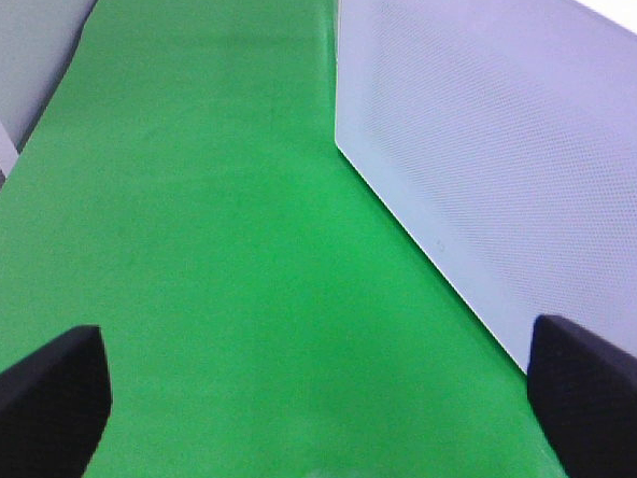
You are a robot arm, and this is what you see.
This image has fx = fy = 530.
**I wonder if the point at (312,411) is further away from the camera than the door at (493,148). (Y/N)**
Y

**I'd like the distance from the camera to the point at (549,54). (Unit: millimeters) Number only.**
260

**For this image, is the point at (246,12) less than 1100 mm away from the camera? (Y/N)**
Y

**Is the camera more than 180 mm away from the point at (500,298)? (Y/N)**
Y

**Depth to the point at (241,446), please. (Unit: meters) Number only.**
0.360

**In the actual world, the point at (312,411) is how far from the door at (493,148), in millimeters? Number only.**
213

